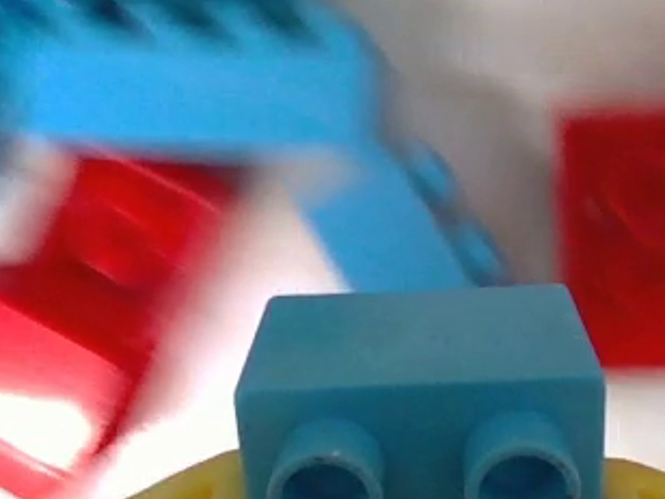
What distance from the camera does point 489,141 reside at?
170 mm

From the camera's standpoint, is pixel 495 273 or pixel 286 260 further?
pixel 286 260

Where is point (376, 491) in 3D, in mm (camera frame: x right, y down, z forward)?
(4, 19, 70)

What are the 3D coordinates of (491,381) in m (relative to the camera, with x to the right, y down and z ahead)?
(0.013, 0.010, 0.067)

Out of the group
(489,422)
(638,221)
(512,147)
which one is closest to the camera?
(489,422)

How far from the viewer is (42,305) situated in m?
0.164

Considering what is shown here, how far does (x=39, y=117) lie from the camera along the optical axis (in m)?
0.156

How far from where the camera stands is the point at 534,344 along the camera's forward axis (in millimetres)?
72

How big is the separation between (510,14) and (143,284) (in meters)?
0.089

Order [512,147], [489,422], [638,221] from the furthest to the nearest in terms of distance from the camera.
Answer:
[512,147]
[638,221]
[489,422]

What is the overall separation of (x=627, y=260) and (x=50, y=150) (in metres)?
0.123

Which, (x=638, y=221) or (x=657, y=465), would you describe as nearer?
(x=638, y=221)

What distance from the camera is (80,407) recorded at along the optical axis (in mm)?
161

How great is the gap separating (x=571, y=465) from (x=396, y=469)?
1.4 cm

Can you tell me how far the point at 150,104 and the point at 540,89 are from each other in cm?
7.6

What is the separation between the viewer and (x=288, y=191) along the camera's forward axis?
180 mm

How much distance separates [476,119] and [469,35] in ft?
0.056

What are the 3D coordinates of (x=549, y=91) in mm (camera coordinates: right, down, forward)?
(44, -32, 167)

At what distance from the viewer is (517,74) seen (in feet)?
0.550

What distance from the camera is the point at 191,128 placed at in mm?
150

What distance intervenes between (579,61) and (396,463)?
0.118m

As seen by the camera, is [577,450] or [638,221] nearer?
[577,450]

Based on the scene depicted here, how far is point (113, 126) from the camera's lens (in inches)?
6.03
